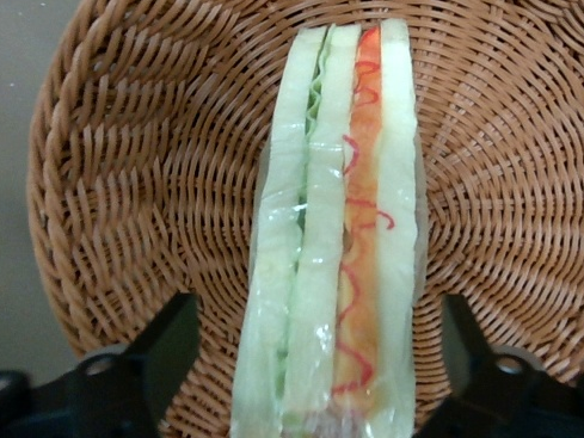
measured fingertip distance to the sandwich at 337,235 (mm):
40
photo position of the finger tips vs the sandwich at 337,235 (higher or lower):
lower
